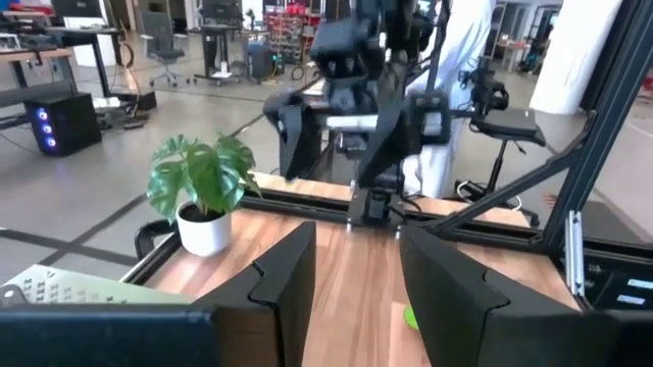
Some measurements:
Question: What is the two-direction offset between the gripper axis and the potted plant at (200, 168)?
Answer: 20.5 cm to the left, 8.9 cm down

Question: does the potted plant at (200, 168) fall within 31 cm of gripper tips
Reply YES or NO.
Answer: NO

